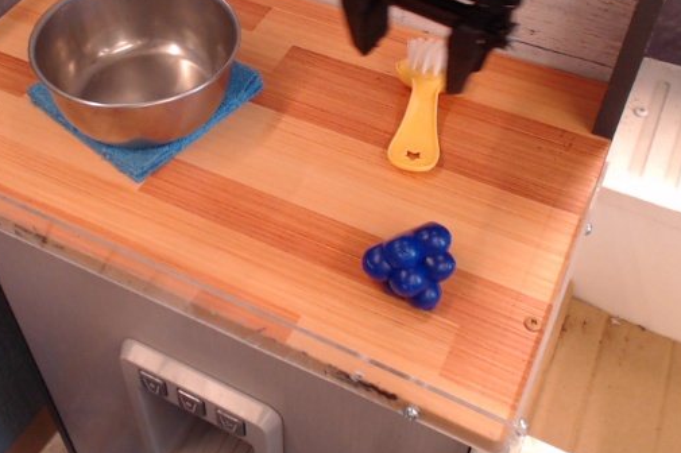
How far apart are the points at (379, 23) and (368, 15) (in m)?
0.017
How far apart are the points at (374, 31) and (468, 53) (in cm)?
7.1
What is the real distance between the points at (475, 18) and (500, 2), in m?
0.018
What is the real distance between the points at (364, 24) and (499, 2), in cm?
8.5
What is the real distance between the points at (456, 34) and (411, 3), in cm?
3.2
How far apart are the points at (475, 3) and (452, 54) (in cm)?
2.8
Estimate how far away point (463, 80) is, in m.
0.413
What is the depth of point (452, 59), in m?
0.407
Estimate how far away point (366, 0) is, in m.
0.429
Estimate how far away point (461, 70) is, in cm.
40.8
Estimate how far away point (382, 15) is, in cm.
45.3
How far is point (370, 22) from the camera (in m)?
0.444
